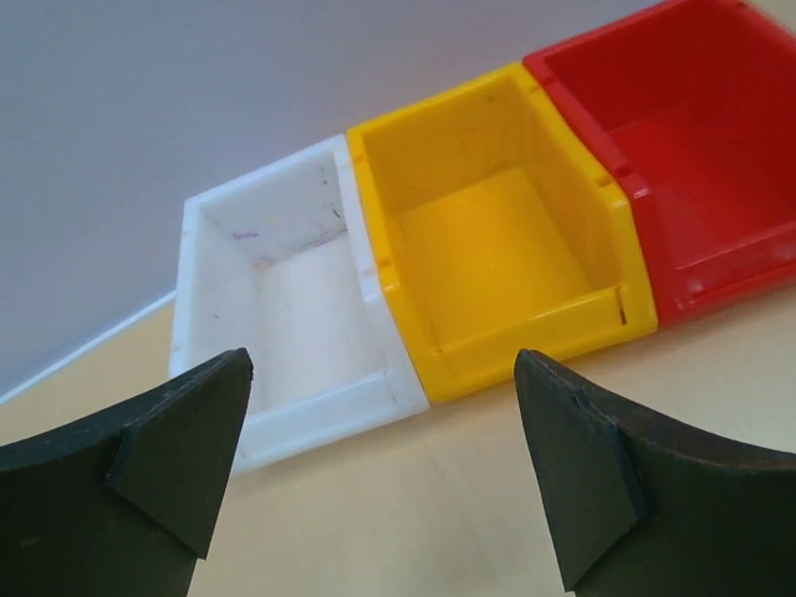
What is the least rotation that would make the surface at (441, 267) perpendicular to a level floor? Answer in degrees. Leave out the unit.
87
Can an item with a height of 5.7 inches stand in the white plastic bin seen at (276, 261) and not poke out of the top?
No.
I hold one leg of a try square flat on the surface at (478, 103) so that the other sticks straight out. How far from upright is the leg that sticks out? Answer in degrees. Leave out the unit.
83
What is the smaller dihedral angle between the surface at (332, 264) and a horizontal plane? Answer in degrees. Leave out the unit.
2
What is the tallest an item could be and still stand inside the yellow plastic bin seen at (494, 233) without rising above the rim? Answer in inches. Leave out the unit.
3.0
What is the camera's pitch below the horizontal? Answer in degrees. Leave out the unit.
52
